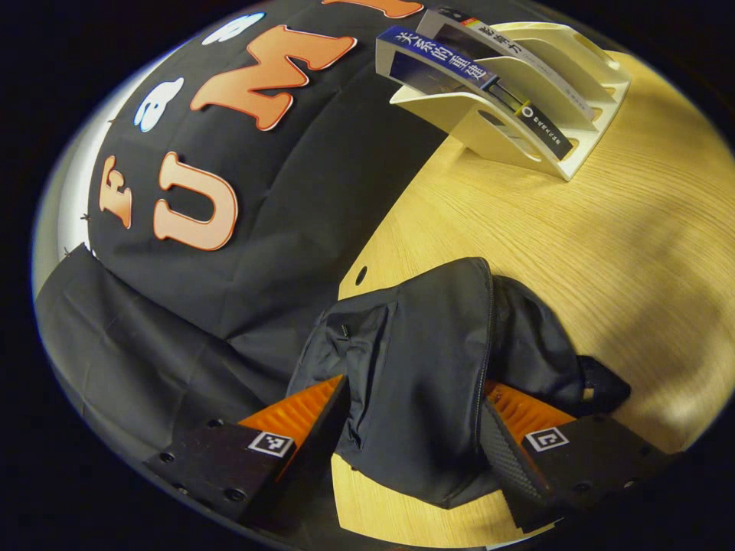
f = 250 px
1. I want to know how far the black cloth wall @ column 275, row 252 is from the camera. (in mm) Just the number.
712
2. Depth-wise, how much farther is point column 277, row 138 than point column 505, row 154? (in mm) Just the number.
256
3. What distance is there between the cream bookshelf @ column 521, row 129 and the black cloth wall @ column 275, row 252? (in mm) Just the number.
704
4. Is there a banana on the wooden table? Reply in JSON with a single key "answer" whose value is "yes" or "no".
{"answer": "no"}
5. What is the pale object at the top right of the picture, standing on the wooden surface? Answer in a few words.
A cream book rack
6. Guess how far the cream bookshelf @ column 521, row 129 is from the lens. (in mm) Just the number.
144
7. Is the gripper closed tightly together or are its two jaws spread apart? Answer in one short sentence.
The gripper's two jaws are spread apart.
